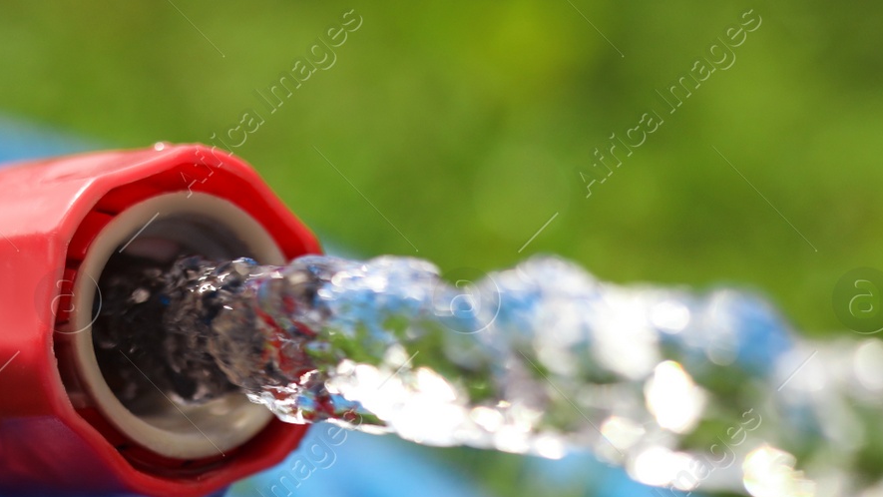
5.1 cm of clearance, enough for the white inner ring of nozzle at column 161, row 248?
Yes.

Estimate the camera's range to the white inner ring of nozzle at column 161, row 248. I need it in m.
It's 0.182 m away.

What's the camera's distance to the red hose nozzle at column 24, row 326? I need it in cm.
That's 17.0 cm.

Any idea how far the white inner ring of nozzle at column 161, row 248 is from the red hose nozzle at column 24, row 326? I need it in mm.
It comes to 19 mm.

